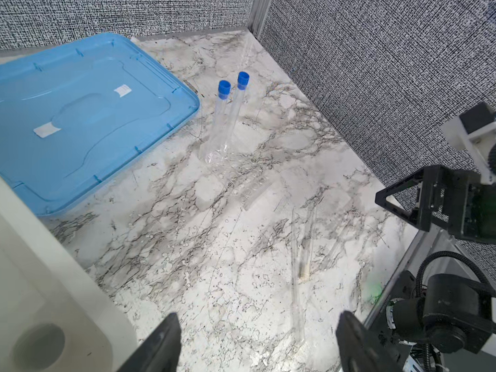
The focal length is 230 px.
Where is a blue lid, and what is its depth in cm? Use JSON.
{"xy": [60, 115], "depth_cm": 36.9}
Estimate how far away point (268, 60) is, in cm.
65.3
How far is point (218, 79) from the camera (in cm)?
54.5
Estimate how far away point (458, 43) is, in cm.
44.5
